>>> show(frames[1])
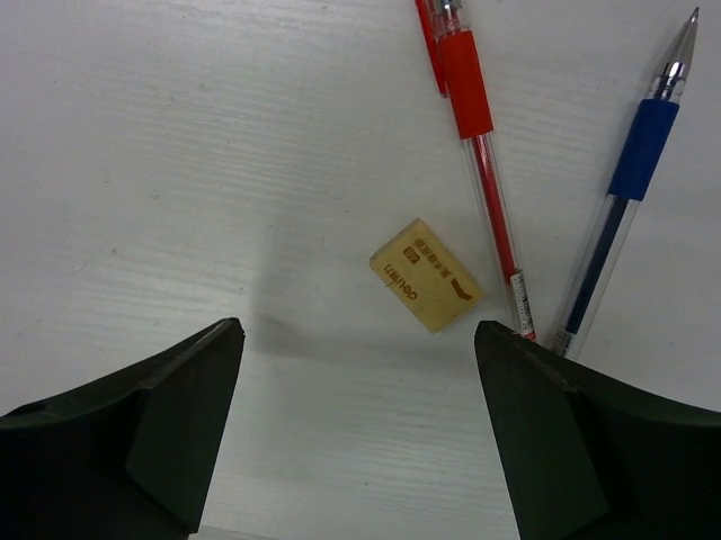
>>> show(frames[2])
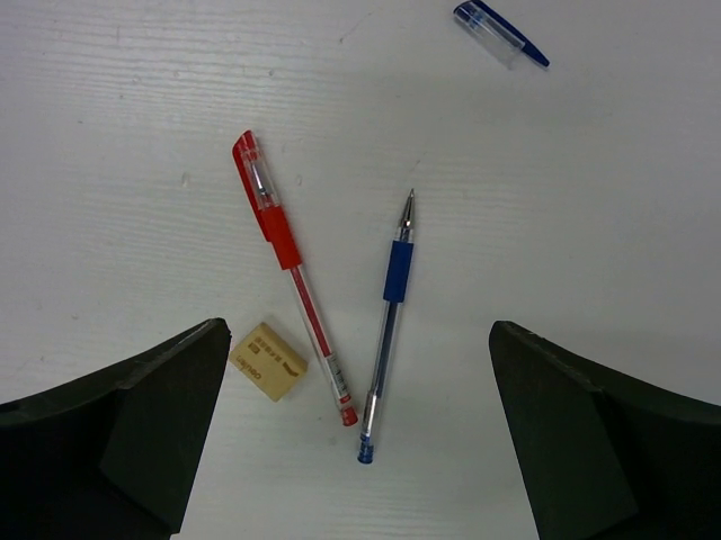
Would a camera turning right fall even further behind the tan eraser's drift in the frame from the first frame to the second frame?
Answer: yes
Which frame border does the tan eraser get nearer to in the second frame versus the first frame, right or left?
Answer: left
